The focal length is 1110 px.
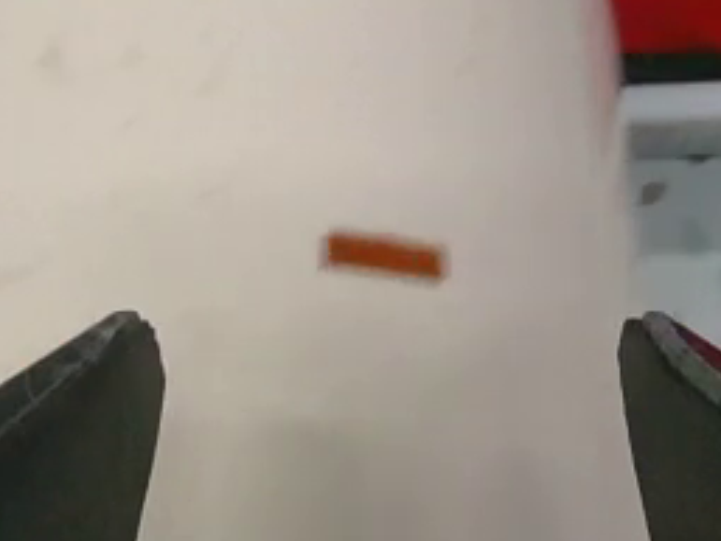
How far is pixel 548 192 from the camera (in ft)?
0.718

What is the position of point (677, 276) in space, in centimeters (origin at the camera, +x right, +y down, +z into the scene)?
(12.7, 0.2, 43.8)

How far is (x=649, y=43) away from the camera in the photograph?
1.185 feet

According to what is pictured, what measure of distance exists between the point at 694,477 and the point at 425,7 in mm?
130

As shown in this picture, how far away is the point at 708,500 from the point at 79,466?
2.56 inches

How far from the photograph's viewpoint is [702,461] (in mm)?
115

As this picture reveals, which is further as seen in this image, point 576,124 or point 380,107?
point 576,124

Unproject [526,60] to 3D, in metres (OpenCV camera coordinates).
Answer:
(0.035, -0.045, 0.230)

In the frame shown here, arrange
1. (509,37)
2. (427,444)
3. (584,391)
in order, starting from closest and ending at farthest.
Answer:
(427,444) → (584,391) → (509,37)

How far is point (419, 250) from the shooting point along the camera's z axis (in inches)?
7.77

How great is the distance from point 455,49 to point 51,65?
0.078m

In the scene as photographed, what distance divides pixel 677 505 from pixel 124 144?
11.8 cm

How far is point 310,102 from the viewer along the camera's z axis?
20.3cm

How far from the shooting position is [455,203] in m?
0.205

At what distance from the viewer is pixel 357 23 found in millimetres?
214

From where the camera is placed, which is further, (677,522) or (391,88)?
(391,88)

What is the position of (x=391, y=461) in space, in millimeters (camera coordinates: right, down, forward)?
(5, 30, 180)

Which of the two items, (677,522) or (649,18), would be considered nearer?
(677,522)

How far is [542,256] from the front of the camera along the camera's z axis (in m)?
0.211

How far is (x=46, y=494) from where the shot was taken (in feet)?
0.351

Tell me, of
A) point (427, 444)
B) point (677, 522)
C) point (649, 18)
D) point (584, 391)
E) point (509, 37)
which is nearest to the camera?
point (677, 522)

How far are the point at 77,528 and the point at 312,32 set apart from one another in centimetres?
12.0

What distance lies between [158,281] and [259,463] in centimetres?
3.5
